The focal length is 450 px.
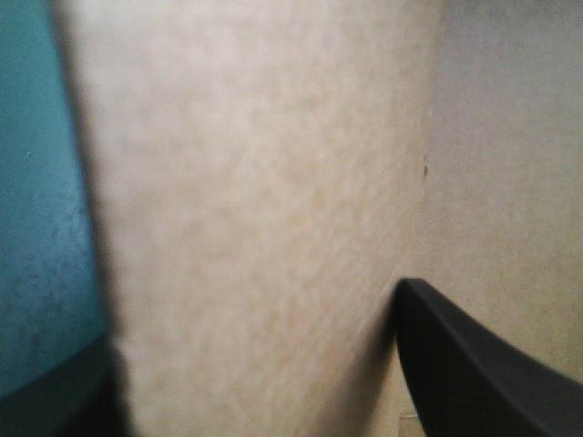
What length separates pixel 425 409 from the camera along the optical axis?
101 millimetres

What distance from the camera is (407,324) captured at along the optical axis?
0.11 metres

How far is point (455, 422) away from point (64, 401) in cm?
6.8

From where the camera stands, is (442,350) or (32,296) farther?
(32,296)

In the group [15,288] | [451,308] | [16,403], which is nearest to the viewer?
[16,403]

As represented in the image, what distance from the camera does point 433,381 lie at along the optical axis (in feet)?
0.32

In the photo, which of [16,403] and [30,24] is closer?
[16,403]

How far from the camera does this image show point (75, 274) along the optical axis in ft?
0.89

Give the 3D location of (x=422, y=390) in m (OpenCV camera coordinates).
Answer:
(0.030, 0.044, 0.103)

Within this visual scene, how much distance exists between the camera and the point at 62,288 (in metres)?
0.27

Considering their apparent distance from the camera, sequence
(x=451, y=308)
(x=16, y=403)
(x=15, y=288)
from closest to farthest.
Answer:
(x=16, y=403) → (x=451, y=308) → (x=15, y=288)

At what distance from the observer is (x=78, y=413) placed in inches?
2.52

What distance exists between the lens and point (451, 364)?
0.09 m

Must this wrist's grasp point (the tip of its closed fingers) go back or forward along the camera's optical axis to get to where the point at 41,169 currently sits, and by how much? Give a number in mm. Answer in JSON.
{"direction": "forward", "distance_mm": 157}

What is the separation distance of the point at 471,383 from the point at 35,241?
10.19 inches

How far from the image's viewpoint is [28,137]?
27.9 centimetres

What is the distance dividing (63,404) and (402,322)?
0.256ft

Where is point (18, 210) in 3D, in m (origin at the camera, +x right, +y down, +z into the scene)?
(-0.157, 0.009, 0.266)

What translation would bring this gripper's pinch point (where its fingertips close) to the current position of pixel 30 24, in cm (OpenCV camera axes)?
(-16.9, -14.4, 17.7)

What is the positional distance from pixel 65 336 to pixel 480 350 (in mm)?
245

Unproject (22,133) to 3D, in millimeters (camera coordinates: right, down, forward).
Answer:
(-162, -38, 278)

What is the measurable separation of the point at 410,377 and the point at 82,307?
218 mm

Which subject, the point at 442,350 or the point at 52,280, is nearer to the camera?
the point at 442,350

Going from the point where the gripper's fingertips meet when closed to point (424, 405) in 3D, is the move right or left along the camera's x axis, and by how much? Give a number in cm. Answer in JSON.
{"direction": "right", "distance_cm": 2.9}

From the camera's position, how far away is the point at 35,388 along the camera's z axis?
0.234 feet

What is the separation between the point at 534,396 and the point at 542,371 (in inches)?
0.40

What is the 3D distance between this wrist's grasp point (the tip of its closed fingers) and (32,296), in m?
0.20
